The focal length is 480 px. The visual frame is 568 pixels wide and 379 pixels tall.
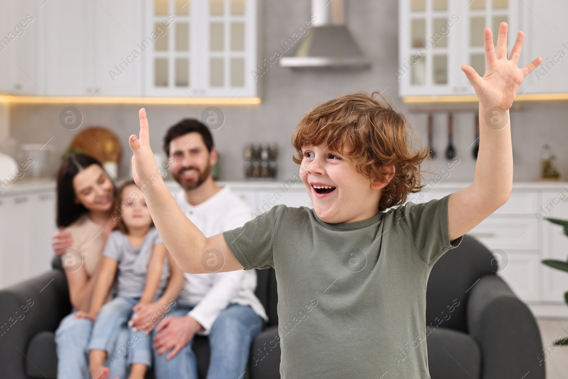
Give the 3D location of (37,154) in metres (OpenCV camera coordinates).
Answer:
(-1.87, -0.26, 3.62)

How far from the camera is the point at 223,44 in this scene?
3428mm

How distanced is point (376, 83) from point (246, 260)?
10.2 ft

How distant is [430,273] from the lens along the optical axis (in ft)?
5.91

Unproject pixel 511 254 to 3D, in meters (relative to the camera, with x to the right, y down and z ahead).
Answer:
(1.47, 0.42, 3.09)

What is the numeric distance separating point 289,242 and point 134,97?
2985mm

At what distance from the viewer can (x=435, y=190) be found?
124 inches

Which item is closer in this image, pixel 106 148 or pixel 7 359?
pixel 7 359

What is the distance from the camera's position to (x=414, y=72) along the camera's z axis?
329 cm

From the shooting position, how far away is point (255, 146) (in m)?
3.72

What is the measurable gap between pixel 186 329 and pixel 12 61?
2.64 m

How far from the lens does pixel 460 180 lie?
353 centimetres

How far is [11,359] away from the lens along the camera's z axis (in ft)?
5.10

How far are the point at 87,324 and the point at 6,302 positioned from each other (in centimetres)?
28

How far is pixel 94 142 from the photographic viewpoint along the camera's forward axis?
3818 mm

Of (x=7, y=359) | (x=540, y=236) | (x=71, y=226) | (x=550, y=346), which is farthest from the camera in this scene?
(x=540, y=236)

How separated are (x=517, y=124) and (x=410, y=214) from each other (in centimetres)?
317

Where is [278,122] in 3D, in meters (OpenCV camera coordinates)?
(-0.05, -0.54, 3.78)

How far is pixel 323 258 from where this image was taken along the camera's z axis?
0.77 m

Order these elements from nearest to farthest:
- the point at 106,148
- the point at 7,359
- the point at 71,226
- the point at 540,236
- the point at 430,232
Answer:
the point at 430,232 → the point at 7,359 → the point at 71,226 → the point at 540,236 → the point at 106,148

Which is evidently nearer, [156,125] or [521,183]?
[521,183]

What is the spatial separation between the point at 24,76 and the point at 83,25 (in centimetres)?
55

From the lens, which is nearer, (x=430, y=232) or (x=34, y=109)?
(x=430, y=232)
